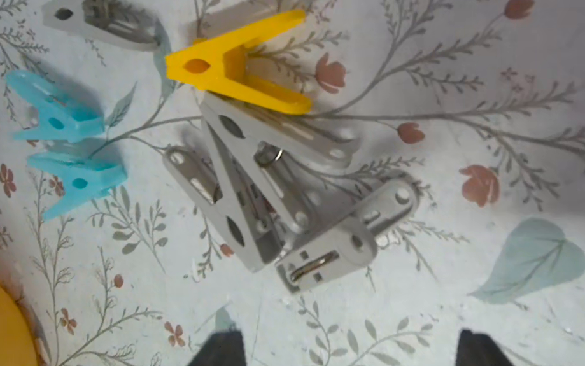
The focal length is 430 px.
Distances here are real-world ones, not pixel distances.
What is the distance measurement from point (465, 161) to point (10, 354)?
0.270 meters

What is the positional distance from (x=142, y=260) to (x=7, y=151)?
10.5 centimetres

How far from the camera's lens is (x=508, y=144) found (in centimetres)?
11.2

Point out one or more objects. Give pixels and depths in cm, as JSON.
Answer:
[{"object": "yellow peg", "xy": [234, 67], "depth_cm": 14.5}]

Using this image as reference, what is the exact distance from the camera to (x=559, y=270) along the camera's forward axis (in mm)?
115

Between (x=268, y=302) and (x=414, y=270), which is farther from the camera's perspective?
(x=268, y=302)

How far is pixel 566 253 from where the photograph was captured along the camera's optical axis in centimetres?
11.3

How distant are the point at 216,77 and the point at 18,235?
0.188 m

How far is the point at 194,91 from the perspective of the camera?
16.9cm

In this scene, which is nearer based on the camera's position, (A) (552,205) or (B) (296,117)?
(A) (552,205)

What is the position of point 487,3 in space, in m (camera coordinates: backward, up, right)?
(-0.104, 0.045, 0.052)

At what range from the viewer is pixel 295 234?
16.3cm

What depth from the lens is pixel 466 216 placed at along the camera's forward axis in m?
0.125

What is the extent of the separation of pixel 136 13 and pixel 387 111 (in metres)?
0.110

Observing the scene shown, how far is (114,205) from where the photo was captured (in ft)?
0.704

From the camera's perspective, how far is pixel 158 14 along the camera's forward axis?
167 millimetres

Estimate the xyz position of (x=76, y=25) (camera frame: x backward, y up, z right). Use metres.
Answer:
(-0.175, 0.059, -0.084)

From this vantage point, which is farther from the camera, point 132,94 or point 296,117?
point 132,94
